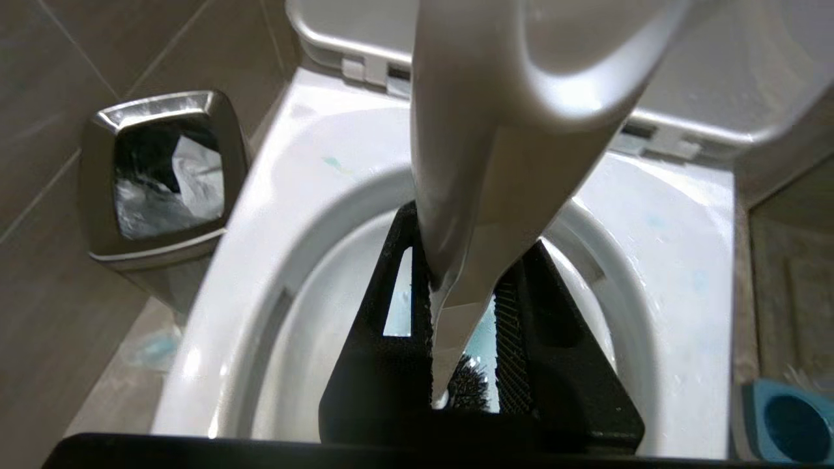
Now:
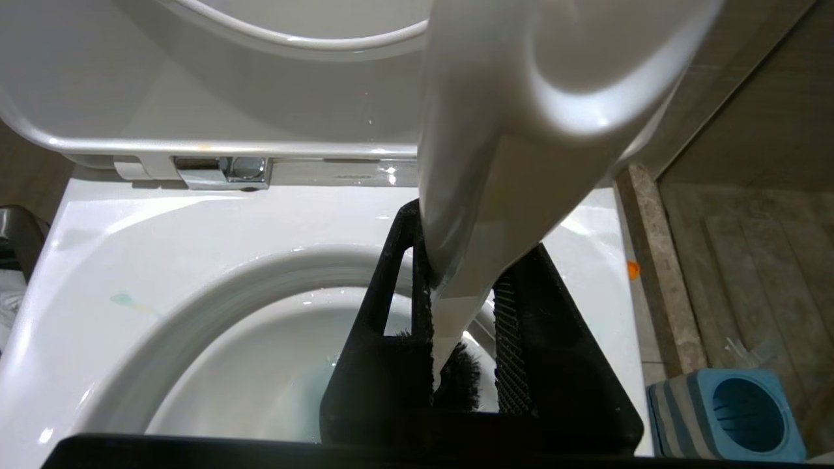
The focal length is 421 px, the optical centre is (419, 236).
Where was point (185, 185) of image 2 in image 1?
[385, 91]
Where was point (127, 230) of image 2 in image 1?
[338, 113]
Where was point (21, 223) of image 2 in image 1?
[219, 105]
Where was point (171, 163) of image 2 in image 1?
[385, 67]
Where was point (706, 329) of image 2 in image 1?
[767, 358]
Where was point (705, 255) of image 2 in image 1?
[782, 293]
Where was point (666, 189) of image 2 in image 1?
[756, 221]
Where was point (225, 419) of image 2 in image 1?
[360, 286]
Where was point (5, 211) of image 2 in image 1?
[210, 93]
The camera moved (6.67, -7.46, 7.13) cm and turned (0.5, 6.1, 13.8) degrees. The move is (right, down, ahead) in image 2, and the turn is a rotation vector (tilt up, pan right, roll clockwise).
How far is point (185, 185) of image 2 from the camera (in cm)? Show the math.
In image 1: (385, 91)
Lens distortion: small
Without the rotation = (385, 91) rotated by (-0.5, -6.1, -13.8) degrees = (306, 110)
Shift in x = 306 - 185 = 121 px
Pixels from centre = 306 - 419 = -113 px
Depth = (focal length * move right - pixels from centre * move ahead) / shift = (421 * 6.67 - (-113) * 7.13) / 121 = (2808.07 - (-805.69)) / 121 = 3613.76 / 121 = 29.9 cm
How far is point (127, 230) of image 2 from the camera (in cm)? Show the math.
In image 1: (338, 113)
Lens distortion: small
Without the rotation = (338, 113) rotated by (-0.5, -6.1, -13.8) degrees = (263, 142)
Shift in x = 263 - 127 = 136 px
Pixels from centre = 263 - 419 = -156 px
Depth = (focal length * move right - pixels from centre * move ahead) / shift = (421 * 6.67 - (-156) * 7.13) / 136 = (2808.07 - (-1112.28)) / 136 = 3920.35 / 136 = 28.8 cm
